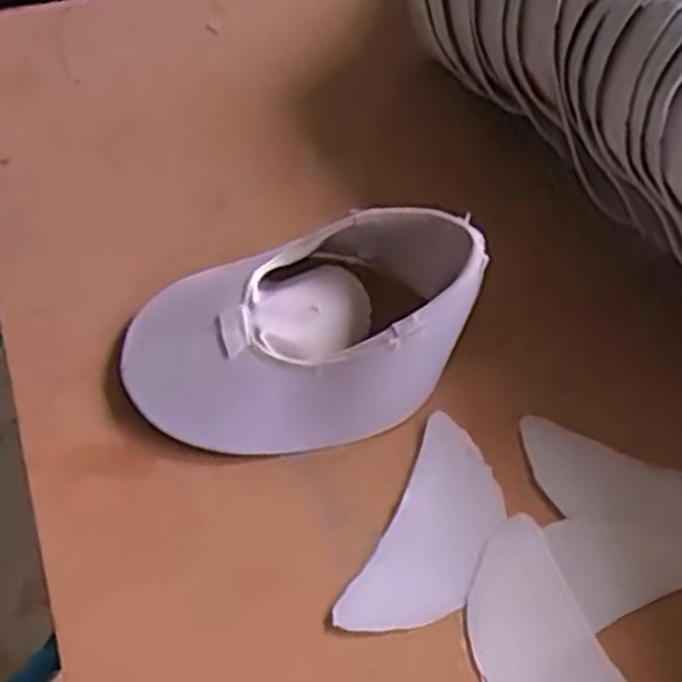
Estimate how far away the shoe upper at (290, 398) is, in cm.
40.9
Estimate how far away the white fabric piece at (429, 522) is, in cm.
38.1
